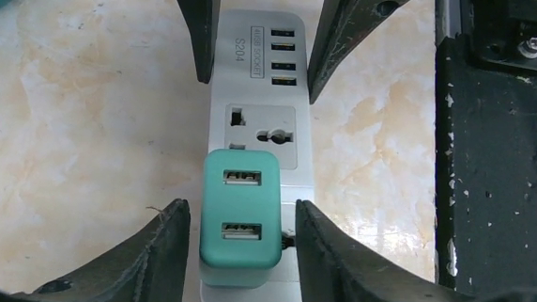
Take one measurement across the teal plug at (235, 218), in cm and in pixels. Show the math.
Real size ≈ 2.5 cm
Edge pixels: (201, 218), (280, 218)
Apparent size = 280 − 201 = 79 px
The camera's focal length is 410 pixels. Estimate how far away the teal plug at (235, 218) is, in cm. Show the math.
Depth = focal length × real size ÷ apparent size = 410 × 2.5 ÷ 79 = 13.0 cm
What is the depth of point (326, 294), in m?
0.094
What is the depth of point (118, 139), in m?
0.220
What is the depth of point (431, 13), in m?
0.271
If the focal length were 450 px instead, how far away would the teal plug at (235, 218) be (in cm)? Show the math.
Depth = focal length × real size ÷ apparent size = 450 × 2.5 ÷ 79 = 14.2 cm
